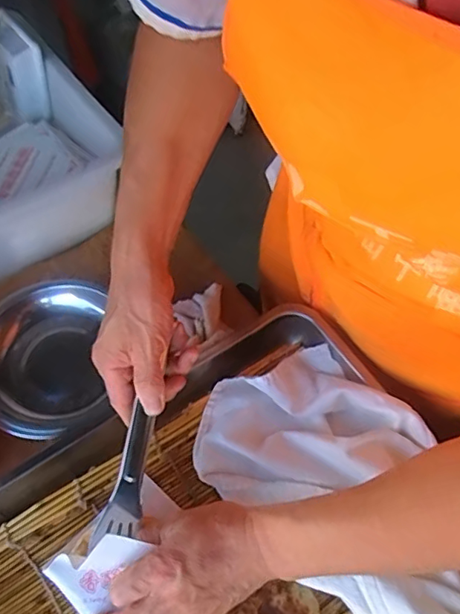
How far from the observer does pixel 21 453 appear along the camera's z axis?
0.51m

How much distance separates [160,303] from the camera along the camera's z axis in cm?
43.3

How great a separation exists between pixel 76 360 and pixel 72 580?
0.23 metres

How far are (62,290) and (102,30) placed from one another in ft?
3.83

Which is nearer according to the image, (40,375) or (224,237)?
(40,375)

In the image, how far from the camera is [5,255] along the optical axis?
587mm

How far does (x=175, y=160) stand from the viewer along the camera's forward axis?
17.50 inches

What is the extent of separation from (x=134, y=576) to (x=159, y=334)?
19.0 cm

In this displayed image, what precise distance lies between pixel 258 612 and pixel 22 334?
361 mm

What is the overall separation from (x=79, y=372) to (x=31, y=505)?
14.4cm

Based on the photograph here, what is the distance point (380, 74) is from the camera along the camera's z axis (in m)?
0.22

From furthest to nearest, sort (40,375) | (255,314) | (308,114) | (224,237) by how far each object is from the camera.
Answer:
1. (224,237)
2. (255,314)
3. (40,375)
4. (308,114)

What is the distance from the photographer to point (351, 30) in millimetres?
217

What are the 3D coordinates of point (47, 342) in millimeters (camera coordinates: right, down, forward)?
(-195, 40, 568)

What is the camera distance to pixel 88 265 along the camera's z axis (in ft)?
2.14

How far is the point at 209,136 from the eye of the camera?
1.501 feet

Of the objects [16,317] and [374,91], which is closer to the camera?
[374,91]

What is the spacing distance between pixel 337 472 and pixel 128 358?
0.21 metres

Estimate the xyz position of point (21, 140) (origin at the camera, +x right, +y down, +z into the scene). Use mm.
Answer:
(-245, -191, 653)

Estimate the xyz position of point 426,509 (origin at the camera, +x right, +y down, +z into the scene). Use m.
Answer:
(0.119, 0.123, 0.306)

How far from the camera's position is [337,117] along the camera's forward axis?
0.25 metres

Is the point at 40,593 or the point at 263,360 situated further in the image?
the point at 263,360

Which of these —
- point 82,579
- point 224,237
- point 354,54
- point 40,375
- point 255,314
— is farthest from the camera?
point 224,237
